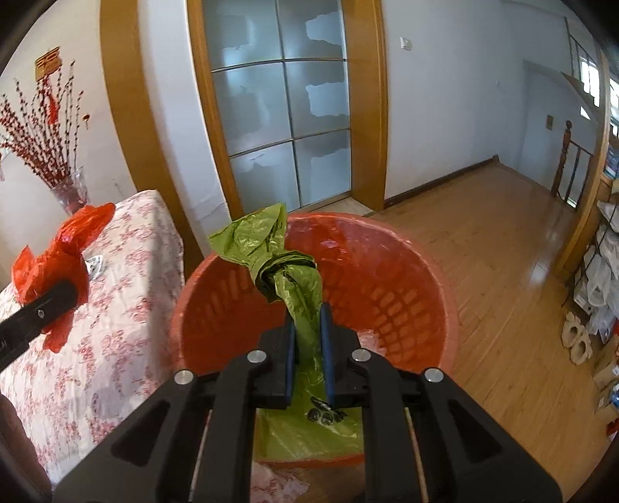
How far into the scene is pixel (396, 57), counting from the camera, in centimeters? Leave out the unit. 101.6
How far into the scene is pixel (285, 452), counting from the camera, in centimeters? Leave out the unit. 7.4
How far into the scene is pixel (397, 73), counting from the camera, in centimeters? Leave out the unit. 109.2
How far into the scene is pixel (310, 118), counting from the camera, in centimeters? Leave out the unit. 132.6
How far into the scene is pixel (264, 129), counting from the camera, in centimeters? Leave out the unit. 122.5
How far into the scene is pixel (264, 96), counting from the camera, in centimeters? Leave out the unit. 110.8
